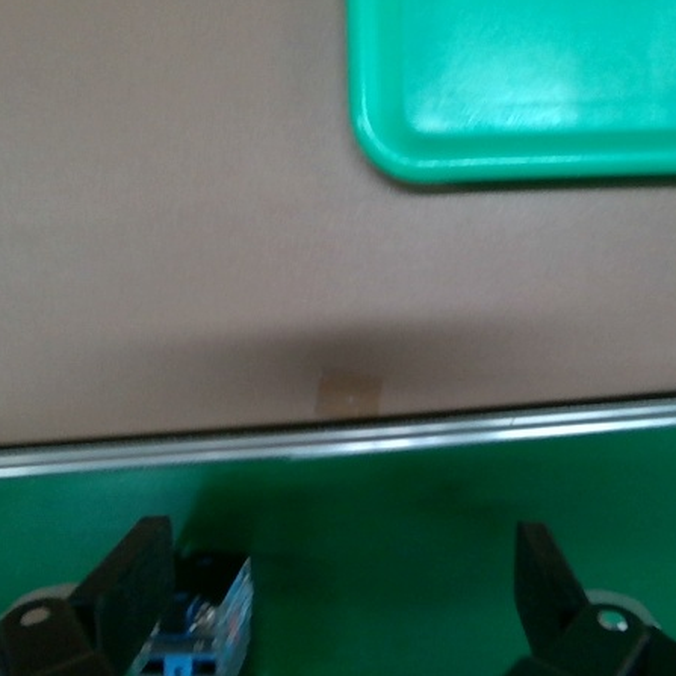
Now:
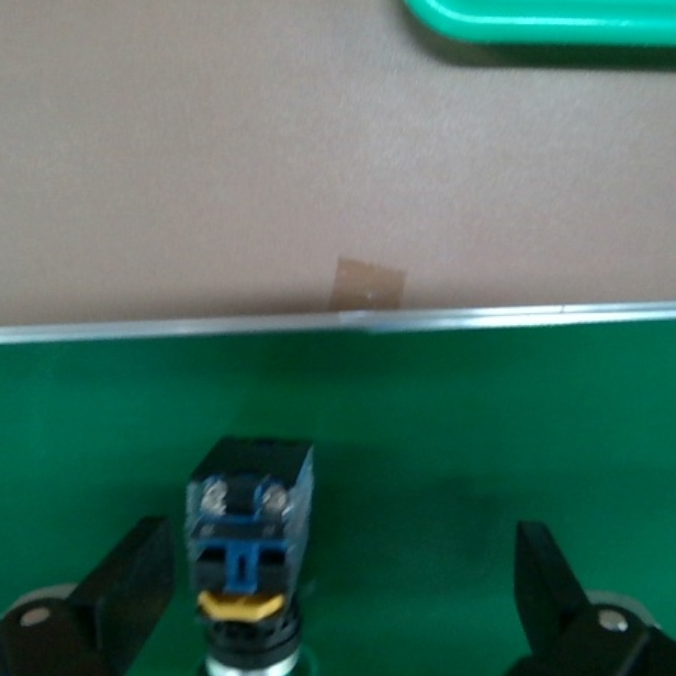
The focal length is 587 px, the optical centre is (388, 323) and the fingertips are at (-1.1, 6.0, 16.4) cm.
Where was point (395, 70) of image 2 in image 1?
[362, 201]
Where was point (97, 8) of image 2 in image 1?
[99, 163]
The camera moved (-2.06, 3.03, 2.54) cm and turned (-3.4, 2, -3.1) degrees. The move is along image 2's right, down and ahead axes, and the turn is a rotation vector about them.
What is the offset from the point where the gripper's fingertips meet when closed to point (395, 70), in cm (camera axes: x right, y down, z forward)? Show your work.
In image 1: (362, 201)
Lens distortion: small
Corrected for the turn = (362, 201) rotated by (3.4, -2, 3.1) degrees = (349, 162)
Shift in y = 162 - 70 = 92 px
Pixels from centre = 162 - 323 = -161 px
Depth = (focal length × move down - pixels from centre × move ahead) / shift = (587 × 3.03 - (-161) × 2.54) / 92 = (1778.61 - (-408.94)) / 92 = 2187.55 / 92 = 23.8 cm
Right of the camera = (x - centre x) × depth / focal length = (395 - 388) × 23.8 / 587 = 0.3 cm
Down from the camera = (y - centre y) × depth / focal length = (70 - 323) × 23.8 / 587 = -10.3 cm
From the fingertips = (right, down, depth) - fingertips = (0.3, -10.3, 23.8) - (-1.1, 6.0, 16.4) = (1.4, -16.3, 7.4) cm
Would the fingertips close on that exact spot? no
